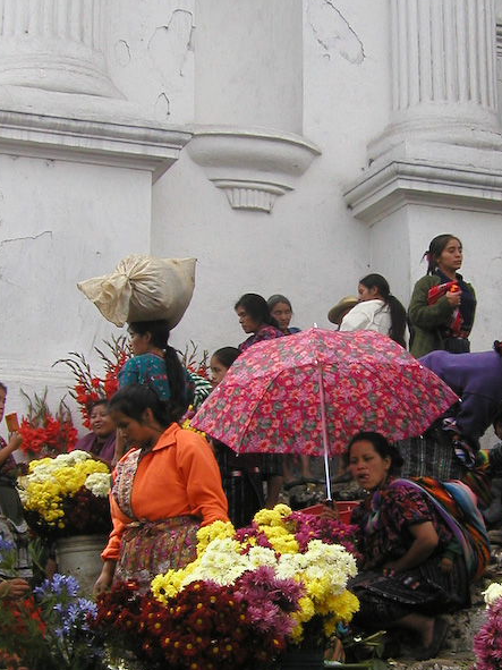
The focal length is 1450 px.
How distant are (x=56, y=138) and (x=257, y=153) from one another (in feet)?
5.66

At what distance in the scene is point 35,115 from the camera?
9982 mm

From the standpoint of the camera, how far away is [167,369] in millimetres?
7552

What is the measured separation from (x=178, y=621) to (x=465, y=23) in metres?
7.75

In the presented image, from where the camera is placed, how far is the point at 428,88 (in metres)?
11.6

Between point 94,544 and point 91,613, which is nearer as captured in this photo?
point 91,613

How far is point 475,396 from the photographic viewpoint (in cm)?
848

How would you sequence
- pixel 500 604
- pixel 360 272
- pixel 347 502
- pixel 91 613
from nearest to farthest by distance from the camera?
pixel 500 604 → pixel 91 613 → pixel 347 502 → pixel 360 272

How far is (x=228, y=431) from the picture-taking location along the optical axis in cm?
743

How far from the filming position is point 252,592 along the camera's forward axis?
5.33 m

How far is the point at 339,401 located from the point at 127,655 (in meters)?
2.28

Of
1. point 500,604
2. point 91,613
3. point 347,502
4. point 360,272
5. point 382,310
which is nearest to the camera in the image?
point 500,604

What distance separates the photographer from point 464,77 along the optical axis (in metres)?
11.7

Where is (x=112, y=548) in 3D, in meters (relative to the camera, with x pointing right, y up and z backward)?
(-0.62, -0.95, -6.52)

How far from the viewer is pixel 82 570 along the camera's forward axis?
309 inches

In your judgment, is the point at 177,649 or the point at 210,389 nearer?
the point at 177,649

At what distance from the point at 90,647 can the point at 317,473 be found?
3354 millimetres

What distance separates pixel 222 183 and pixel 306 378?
384 cm

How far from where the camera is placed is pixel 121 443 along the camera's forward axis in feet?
24.3

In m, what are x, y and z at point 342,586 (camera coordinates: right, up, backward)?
(0.36, -0.98, -5.60)

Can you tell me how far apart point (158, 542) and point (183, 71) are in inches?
231

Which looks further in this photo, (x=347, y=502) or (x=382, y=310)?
(x=382, y=310)

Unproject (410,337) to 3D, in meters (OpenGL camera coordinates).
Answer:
(1.17, -0.02, -10.54)
